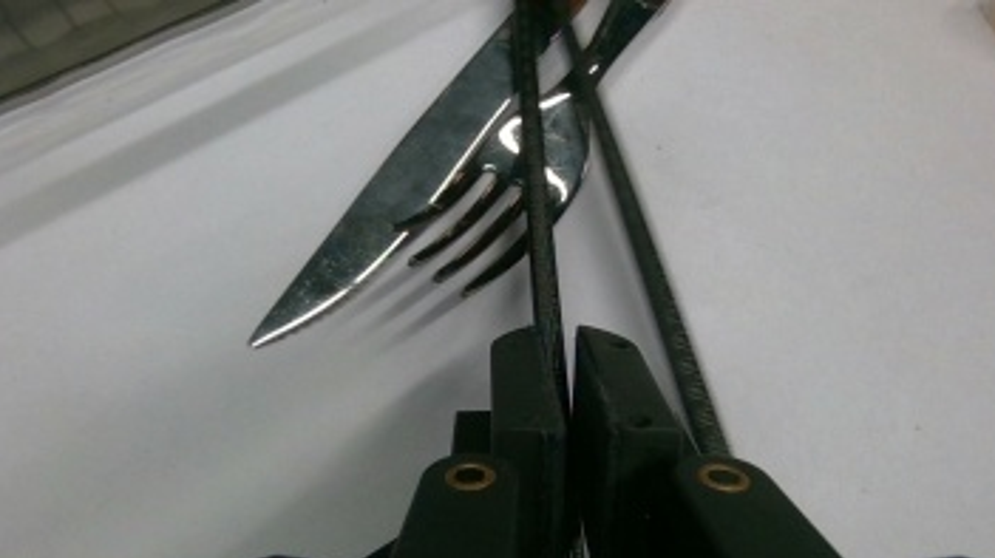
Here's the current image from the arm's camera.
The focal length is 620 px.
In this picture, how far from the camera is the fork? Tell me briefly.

Depth: 5.4 inches.

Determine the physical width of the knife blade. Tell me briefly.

About 0.6 inches.

